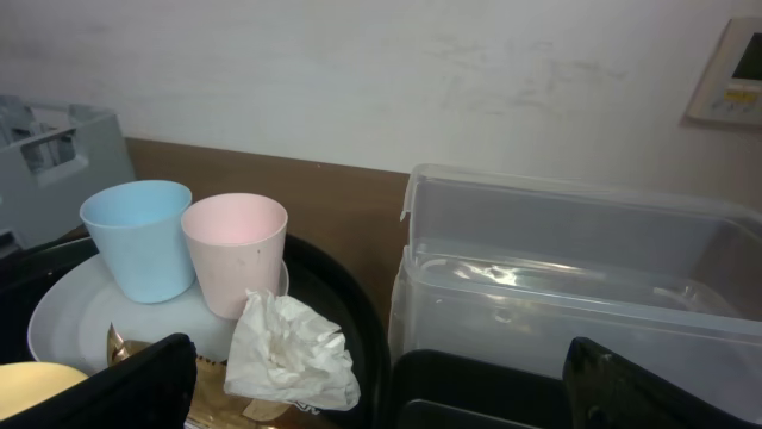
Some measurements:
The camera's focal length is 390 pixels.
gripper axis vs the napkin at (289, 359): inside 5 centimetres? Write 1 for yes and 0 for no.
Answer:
0
